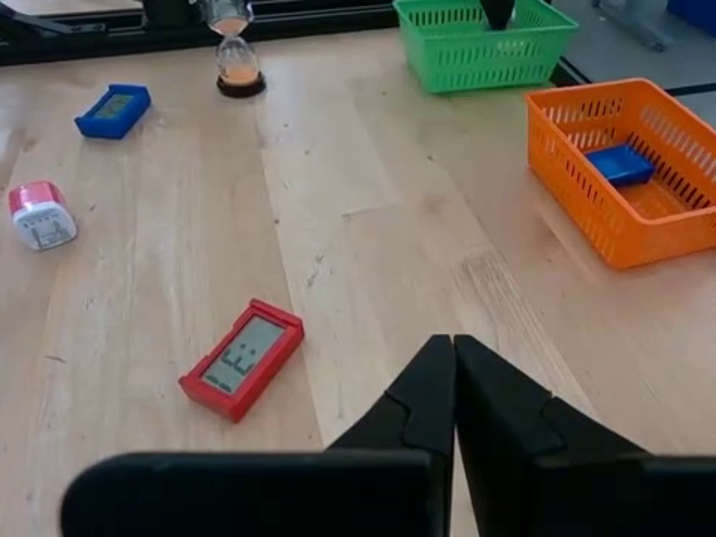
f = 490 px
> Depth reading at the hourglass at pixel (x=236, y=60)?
Maybe 466 millimetres.
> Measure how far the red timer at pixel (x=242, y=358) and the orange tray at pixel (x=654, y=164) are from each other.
About 334 millimetres apart.
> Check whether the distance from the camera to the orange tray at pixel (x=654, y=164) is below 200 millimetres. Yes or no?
no
